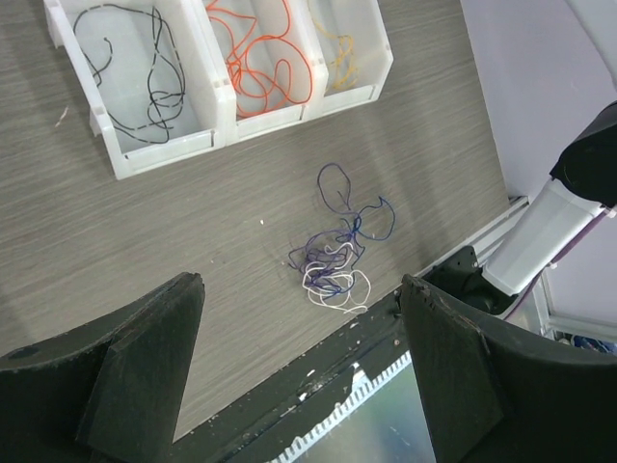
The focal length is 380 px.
What's the depth of pixel [160, 370] in this frame, in mm? Answer in a sentence. In this image, the depth of pixel [160, 370] is roughly 104 mm.
Could you estimate how far pixel [60, 118] is from the camera, in mm? Answer in a sentence. The camera is separated from pixel [60, 118] by 375 mm.
How far apart, point to point, are pixel [55, 210] and pixel [60, 118], in mm? Answer in a sentence. The distance of pixel [55, 210] from pixel [60, 118] is about 93 mm.
Is pixel [92, 177] farther from the camera than pixel [473, 302]? Return a boolean. false
